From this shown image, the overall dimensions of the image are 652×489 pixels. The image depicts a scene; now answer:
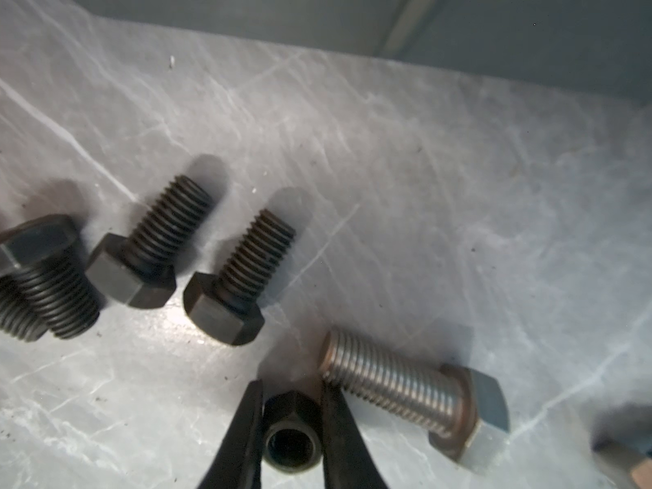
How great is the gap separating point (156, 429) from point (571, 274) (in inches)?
5.92

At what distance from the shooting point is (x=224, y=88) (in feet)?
0.24

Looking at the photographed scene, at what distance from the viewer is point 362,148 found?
0.266 ft

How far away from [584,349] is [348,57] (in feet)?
0.37

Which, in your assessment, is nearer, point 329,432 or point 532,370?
point 329,432

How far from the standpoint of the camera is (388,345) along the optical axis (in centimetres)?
9.6

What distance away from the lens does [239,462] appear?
60mm

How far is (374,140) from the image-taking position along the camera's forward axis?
0.08 metres

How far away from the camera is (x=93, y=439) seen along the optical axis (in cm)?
9.9

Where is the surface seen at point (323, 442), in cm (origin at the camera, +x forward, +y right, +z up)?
(8.4, -0.1, -5.5)

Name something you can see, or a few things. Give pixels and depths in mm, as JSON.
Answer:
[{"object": "silver bolt", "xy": [397, 394], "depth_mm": 82}, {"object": "black hex nut", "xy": [291, 441], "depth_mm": 95}]

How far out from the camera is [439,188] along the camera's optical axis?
0.09 meters

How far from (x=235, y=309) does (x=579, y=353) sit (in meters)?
0.11

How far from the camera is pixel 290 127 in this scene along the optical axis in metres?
0.08

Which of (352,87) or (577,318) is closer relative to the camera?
(352,87)

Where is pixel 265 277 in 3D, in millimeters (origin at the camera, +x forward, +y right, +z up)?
(75, -17, -8)

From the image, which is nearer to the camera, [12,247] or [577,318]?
[12,247]

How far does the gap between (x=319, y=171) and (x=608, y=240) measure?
0.09 meters
